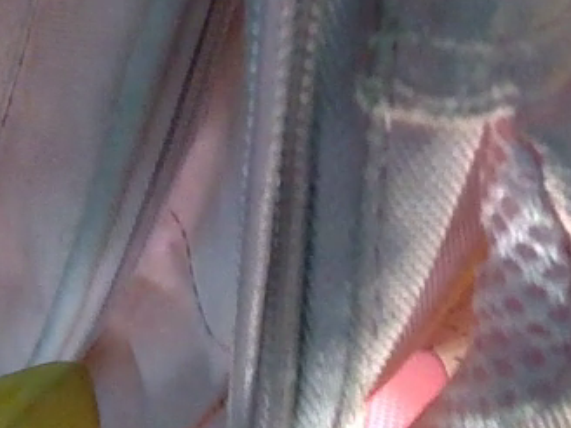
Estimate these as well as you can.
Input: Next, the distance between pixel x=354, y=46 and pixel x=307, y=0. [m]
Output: roughly 0.006 metres
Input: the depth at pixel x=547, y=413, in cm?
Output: roughly 7.0 centimetres
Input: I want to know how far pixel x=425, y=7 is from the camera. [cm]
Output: roughly 6.3 centimetres
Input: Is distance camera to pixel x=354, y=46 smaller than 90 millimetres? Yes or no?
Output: yes
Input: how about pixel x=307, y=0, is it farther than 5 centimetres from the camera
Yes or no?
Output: yes
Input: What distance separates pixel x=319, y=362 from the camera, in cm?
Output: roughly 7.8 centimetres
